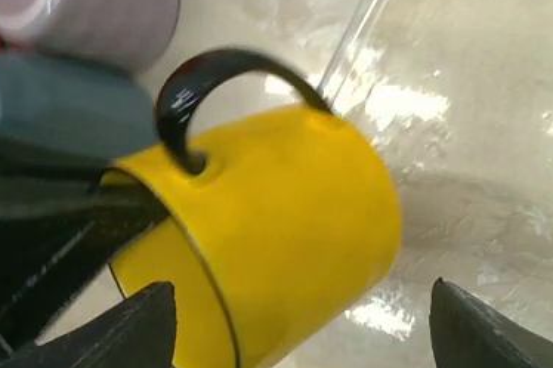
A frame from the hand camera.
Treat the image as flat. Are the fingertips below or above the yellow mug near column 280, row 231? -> Below.
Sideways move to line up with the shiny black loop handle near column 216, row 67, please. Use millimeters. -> Left: 23 millimeters.
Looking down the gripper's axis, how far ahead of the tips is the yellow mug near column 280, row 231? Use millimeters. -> 31 millimeters.
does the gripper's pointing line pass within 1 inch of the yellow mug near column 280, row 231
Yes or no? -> Yes.
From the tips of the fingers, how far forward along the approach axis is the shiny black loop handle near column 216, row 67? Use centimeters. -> 5.3 centimeters.
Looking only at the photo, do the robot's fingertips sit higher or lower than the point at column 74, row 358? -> Higher.
